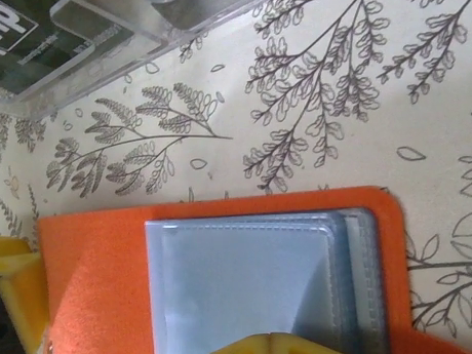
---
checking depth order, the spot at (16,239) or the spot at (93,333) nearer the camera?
The spot at (93,333)

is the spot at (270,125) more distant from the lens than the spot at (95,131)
No

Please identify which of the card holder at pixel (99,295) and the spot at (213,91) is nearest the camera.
The spot at (213,91)

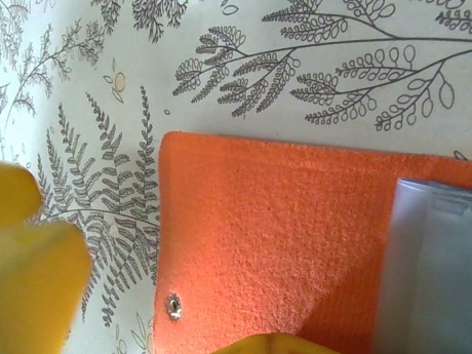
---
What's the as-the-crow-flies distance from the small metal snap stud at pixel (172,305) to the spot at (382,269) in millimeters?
77 mm

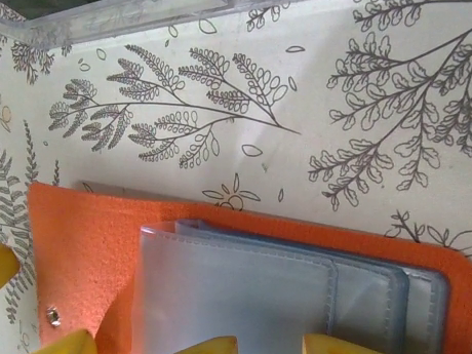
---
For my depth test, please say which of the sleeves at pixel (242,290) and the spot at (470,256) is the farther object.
The sleeves at pixel (242,290)

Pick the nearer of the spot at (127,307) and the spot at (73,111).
The spot at (127,307)

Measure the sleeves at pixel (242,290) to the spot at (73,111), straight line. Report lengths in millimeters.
100 mm

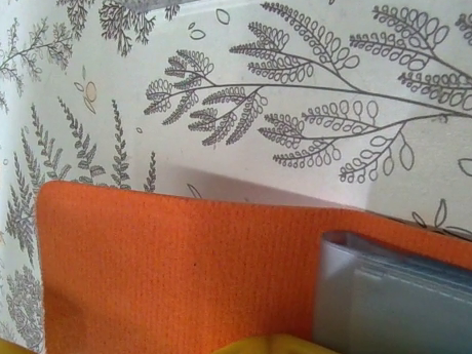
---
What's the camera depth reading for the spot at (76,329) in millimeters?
110 mm

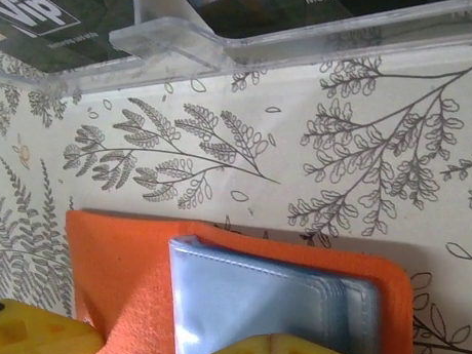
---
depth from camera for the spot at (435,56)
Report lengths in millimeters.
84 mm

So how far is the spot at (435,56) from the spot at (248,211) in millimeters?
63 mm

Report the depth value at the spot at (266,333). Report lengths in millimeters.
100 mm

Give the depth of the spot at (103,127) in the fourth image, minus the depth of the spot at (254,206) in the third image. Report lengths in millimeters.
44 mm

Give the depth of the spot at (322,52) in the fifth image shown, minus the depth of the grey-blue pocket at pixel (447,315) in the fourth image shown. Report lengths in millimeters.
33 mm

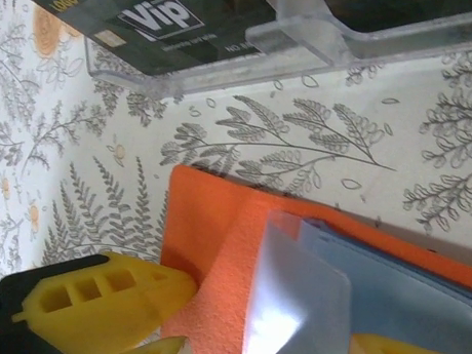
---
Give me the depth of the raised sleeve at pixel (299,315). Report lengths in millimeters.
126 mm

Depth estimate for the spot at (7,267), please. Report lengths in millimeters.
344 mm

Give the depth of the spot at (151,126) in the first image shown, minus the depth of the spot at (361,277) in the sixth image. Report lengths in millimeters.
20 mm

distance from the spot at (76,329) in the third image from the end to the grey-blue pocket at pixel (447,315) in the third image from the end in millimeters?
94 mm

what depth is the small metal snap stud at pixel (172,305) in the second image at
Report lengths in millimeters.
130 mm

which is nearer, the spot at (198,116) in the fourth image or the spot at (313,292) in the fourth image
The spot at (313,292) in the fourth image

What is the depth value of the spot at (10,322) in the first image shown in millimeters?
142 mm

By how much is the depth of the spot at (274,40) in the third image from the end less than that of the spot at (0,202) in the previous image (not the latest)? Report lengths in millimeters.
132 mm

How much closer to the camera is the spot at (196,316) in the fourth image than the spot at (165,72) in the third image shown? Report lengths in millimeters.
33 mm

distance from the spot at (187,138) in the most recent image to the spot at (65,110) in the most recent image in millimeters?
116 mm

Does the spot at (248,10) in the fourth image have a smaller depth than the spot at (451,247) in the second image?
No

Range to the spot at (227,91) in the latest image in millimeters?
161 mm

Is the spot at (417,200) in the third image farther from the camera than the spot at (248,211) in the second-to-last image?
No

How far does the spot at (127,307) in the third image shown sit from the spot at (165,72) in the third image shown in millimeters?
73 mm

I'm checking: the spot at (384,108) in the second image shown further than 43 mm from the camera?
Yes

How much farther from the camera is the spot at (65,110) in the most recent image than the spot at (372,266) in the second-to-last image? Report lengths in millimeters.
166 mm

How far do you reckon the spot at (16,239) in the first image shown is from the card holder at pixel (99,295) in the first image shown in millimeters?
81 mm

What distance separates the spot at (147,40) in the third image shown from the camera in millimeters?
129 mm

